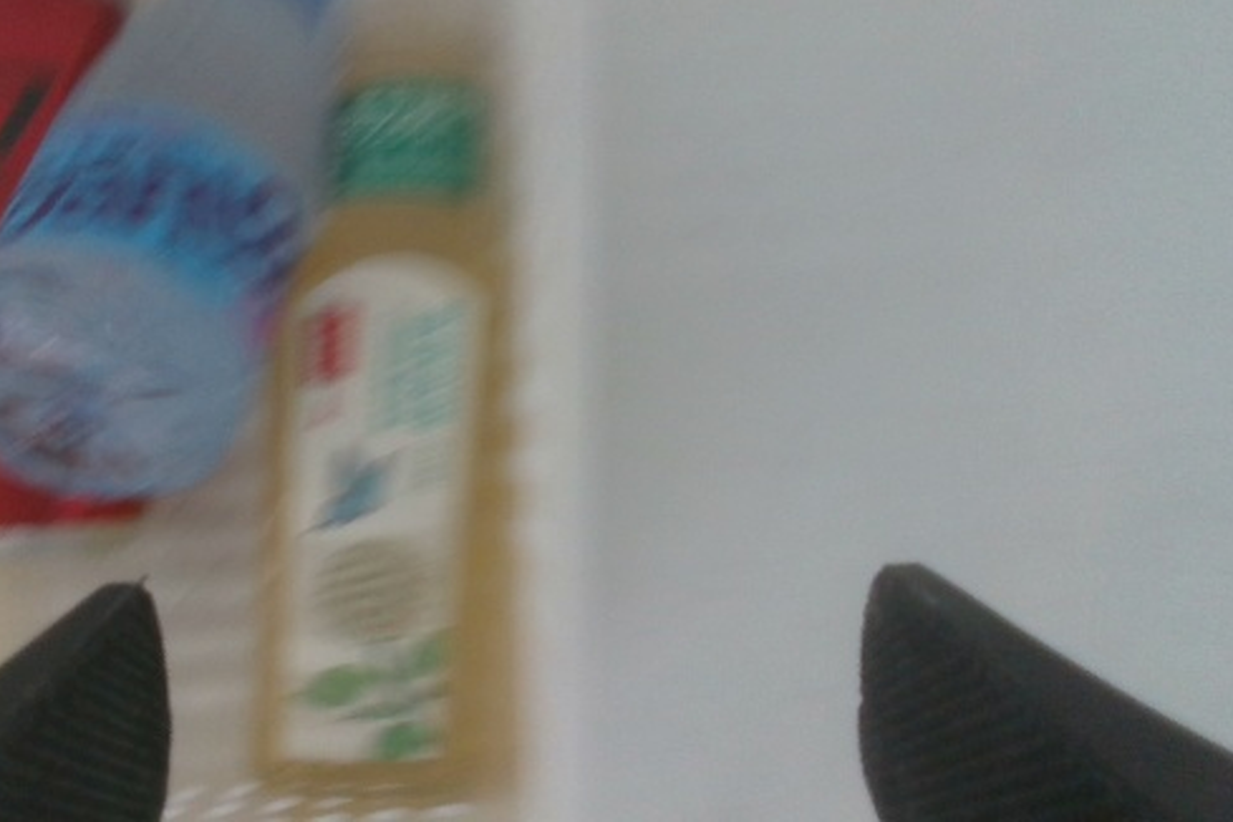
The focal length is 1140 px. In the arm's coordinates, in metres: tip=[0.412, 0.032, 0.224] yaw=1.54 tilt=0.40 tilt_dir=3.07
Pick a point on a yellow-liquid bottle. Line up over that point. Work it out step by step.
Yellow-liquid bottle: at (376, 495)
Where the gripper would land: (482, 502)
Error right in the image: about -0.027 m
Error up in the image: about 0.007 m
Image right, in the arm's axes = (cos(yaw), sin(yaw)) = (cos(1.54), sin(1.54)) = (0.031, 1.000)
Image up, in the arm's axes = (-sin(yaw), cos(yaw)) = (-1.000, 0.031)
Move = error right * image right + error up * image up = -0.027 * (0.031, 1.000) + 0.007 * (-1.000, 0.031) = (-0.008, -0.027) m
Goal = tip + move = (0.412, 0.032) + (-0.008, -0.027) = (0.404, 0.005) m
Length of the move = sqrt((-0.008)^2 + (-0.027)^2) = 0.028 m
Already lined up (within 0.02 m)? 0.028 >= 0.02, so no
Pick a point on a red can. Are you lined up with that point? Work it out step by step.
Red can: at (1, 142)
Where the gripper would land: (482, 502)
Error right in the image: about -0.120 m
Error up in the image: about 0.098 m
Image right, in the arm's axes = (cos(yaw), sin(yaw)) = (cos(1.54), sin(1.54)) = (0.031, 1.000)
Image up, in the arm's axes = (-sin(yaw), cos(yaw)) = (-1.000, 0.031)
Move = error right * image right + error up * image up = -0.120 * (0.031, 1.000) + 0.098 * (-1.000, 0.031) = (-0.102, -0.117) m
Goal = tip + move = (0.412, 0.032) + (-0.102, -0.117) = (0.310, -0.085) m
Length of the move = sqrt((-0.102)^2 + (-0.117)^2) = 0.155 m
Lined up (within 0.02 m)? 0.155 >= 0.02, so no
